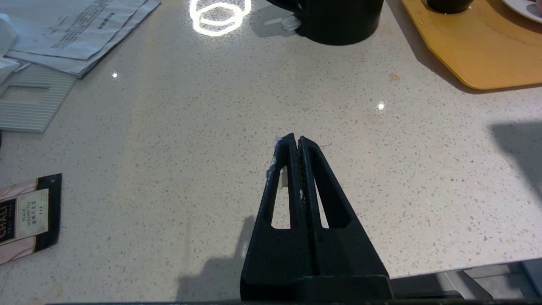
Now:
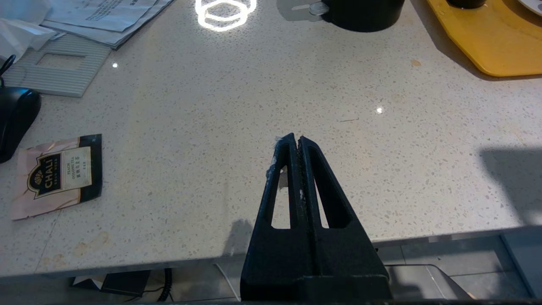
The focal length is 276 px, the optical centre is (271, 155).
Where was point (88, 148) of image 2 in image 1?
[46, 190]
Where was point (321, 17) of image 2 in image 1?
[294, 31]
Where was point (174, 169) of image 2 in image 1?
[135, 210]
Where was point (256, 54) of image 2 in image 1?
[225, 76]
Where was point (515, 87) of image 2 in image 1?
[501, 100]
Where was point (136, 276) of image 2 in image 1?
hidden
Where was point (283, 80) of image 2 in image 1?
[252, 104]
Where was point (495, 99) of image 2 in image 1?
[479, 114]
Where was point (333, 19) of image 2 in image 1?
[307, 33]
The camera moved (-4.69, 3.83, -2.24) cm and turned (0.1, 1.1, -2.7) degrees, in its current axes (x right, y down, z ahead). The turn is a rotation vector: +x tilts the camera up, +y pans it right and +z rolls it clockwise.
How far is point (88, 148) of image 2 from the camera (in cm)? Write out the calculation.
Match in image 1: (46, 190)
Lens distortion: small
Without the rotation = (46, 190) rotated by (-0.1, -1.1, 2.7) degrees = (36, 180)
Shift in x = 36 - 88 = -52 px
Pixels from centre = 36 - 271 = -235 px
Depth = (focal length * move right - pixels from centre * move ahead) / shift = (276 * (-4.69) - (-235) * (-2.24)) / (-52) = (-1294.44 - 526.4) / (-52) = -1820.84 / (-52) = 35.0 cm
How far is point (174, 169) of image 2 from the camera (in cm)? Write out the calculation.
Match in image 1: (135, 210)
Lens distortion: small
Without the rotation = (135, 210) rotated by (-0.1, -1.1, 2.7) degrees = (126, 204)
Shift in x = 126 - 174 = -48 px
Pixels from centre = 126 - 271 = -145 px
Depth = (focal length * move right - pixels from centre * move ahead) / shift = (276 * (-4.69) - (-145) * (-2.24)) / (-48) = (-1294.44 - 324.8) / (-48) = -1619.24 / (-48) = 33.7 cm
